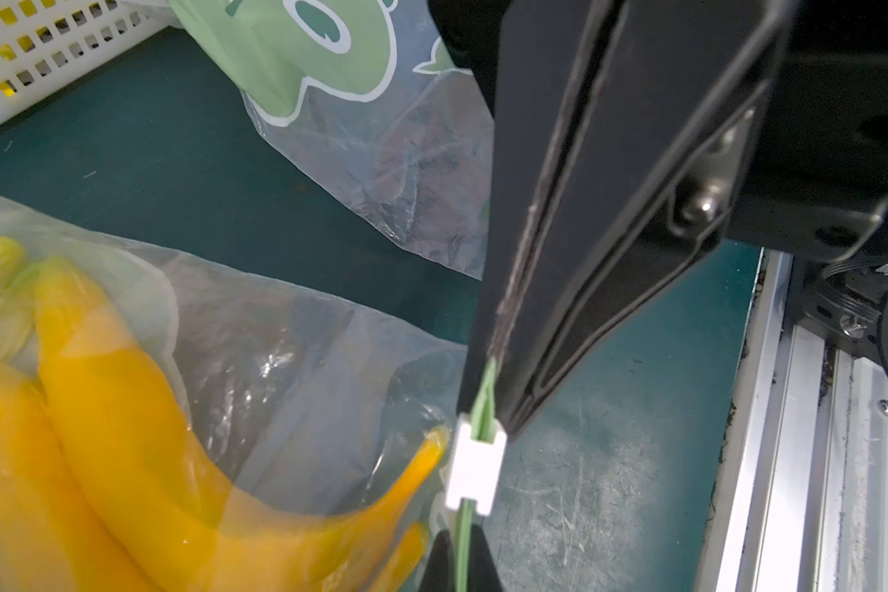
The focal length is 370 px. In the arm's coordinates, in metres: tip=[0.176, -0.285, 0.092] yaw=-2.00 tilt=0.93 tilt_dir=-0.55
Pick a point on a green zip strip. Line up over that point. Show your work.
Green zip strip: at (482, 400)
Where the gripper would land: (460, 516)
Offset right in the image ~ -0.001 m
Offset up in the image ~ 0.021 m
Image right, in the arm's axes = (cos(yaw), sin(yaw)) = (cos(-2.00), sin(-2.00)) = (-0.416, -0.909)
Image up, in the arm's axes = (-sin(yaw), cos(yaw)) = (0.909, -0.416)
Move = offset right * image right + offset up * image up = -0.001 * (-0.416, -0.909) + 0.021 * (0.909, -0.416) = (0.020, -0.008) m
New position = tip + move = (0.176, -0.285) + (0.020, -0.008) = (0.196, -0.293) m
Distance to move = sqrt(0.020**2 + (-0.008)**2) = 0.022 m
Lined up to begin with (within 0.02 m)? 0.022 >= 0.02, so no
